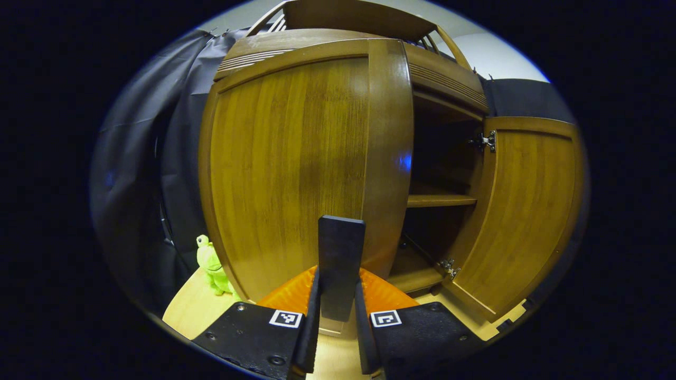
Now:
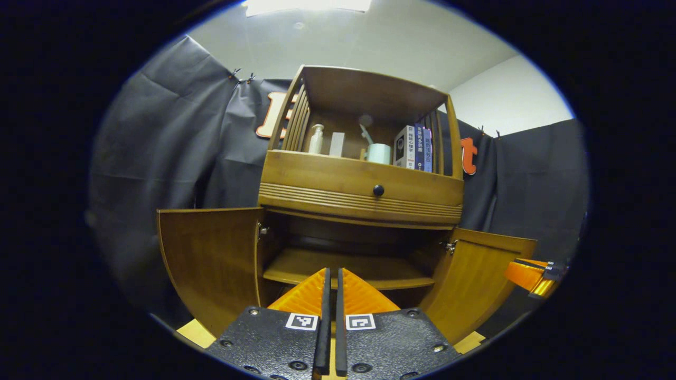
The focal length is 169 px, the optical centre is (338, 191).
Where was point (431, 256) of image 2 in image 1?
[459, 167]
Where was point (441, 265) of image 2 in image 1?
[479, 173]
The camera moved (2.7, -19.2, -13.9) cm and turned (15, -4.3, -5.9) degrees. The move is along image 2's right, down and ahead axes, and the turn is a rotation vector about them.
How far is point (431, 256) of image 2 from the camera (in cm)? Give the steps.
In image 1: (459, 167)
Lens distortion: too large to triangulate
Depth by eye: about 45.7 cm
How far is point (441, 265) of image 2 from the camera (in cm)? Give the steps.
In image 1: (479, 173)
Lens distortion: too large to triangulate
Depth by eye: about 38.6 cm
